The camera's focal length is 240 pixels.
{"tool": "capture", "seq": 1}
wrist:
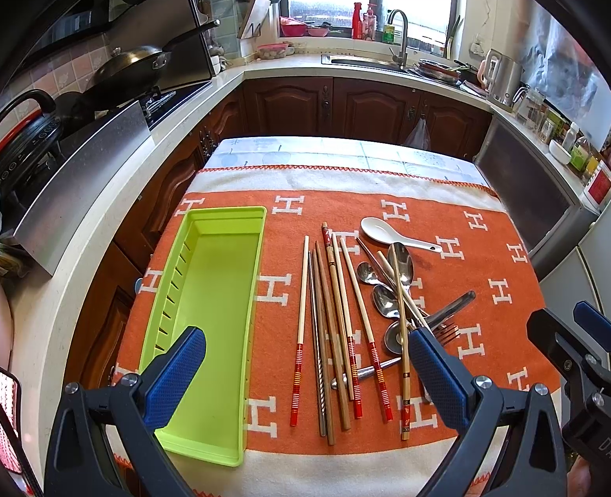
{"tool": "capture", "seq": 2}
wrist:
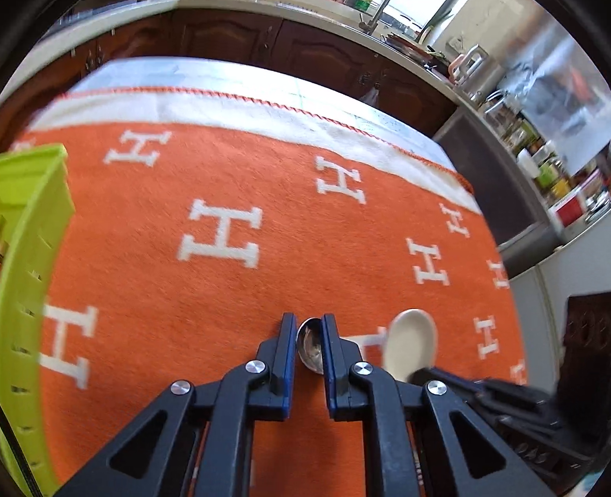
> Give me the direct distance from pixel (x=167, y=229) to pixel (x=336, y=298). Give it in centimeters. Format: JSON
{"value_cm": 11.1}
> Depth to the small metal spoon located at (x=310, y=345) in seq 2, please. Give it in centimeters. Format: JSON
{"value_cm": 12.0}
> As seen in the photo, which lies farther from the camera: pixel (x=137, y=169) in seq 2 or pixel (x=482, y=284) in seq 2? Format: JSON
{"value": "pixel (x=482, y=284) in seq 2"}
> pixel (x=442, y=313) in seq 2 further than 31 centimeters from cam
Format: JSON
{"value": false}
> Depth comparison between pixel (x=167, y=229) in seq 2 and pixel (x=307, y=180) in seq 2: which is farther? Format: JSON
{"value": "pixel (x=307, y=180) in seq 2"}
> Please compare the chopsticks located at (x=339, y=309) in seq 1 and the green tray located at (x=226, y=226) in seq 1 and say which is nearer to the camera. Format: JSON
{"value": "chopsticks"}
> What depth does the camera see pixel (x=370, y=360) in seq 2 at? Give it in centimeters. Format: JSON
{"value_cm": 13.3}
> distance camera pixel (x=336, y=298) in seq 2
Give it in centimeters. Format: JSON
{"value_cm": 14.7}
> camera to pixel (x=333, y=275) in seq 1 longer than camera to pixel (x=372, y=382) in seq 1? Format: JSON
{"value": true}
